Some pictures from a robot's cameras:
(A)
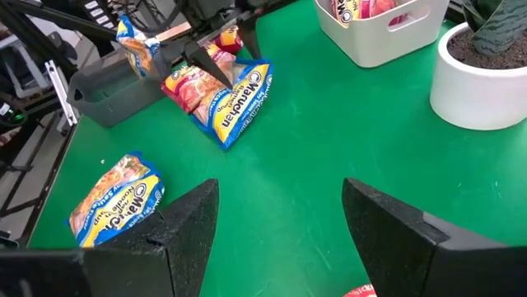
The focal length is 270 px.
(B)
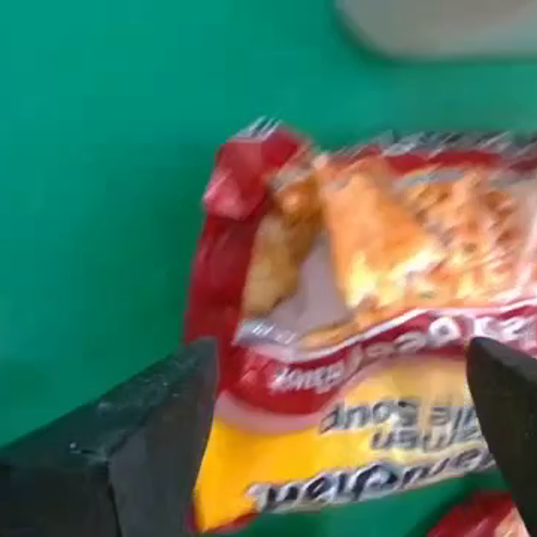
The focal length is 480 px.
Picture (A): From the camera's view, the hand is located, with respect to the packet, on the right.
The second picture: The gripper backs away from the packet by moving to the left.
